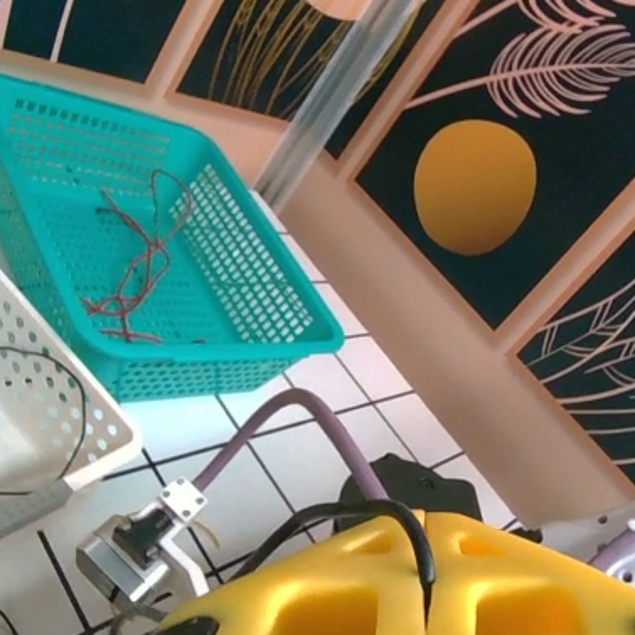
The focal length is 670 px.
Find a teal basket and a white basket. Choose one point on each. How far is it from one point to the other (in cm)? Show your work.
Teal basket: pixel (236, 312), depth ~ 70.9 cm
White basket: pixel (19, 443), depth ~ 46.8 cm
Gap across the image ~ 12.8 cm
Depth gap = 70.9 - 46.8 = 24.1 cm
Straight-line distance = sqrt(gap across the image**2 + depth gap**2) = sqrt(12.8**2 + 24.1**2) = 27.3 cm
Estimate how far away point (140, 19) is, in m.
0.70
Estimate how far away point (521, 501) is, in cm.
85.9
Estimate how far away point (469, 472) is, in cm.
80.0
